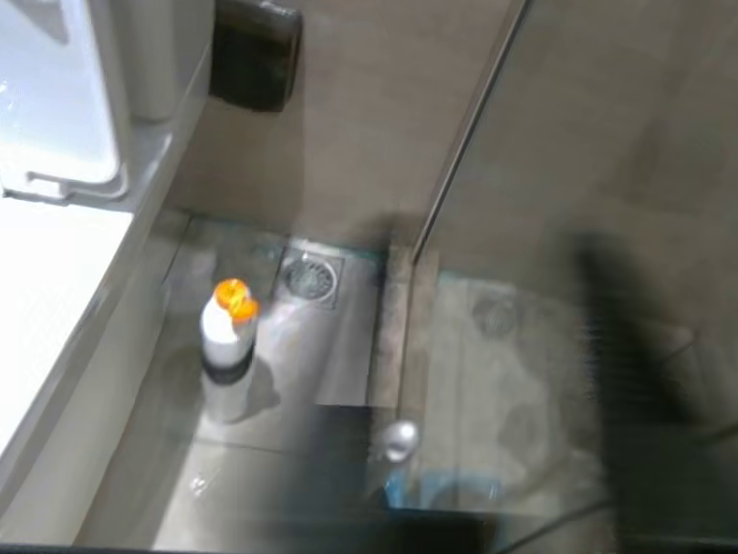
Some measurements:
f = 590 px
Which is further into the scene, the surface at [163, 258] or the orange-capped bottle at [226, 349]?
the surface at [163, 258]
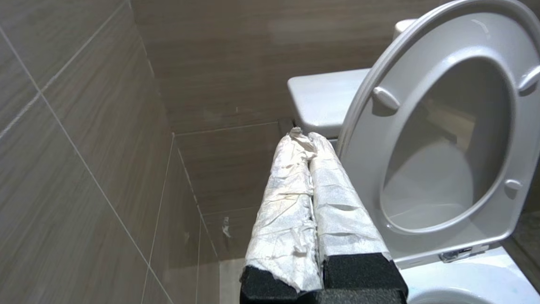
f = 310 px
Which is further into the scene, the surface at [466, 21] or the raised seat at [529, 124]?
the raised seat at [529, 124]
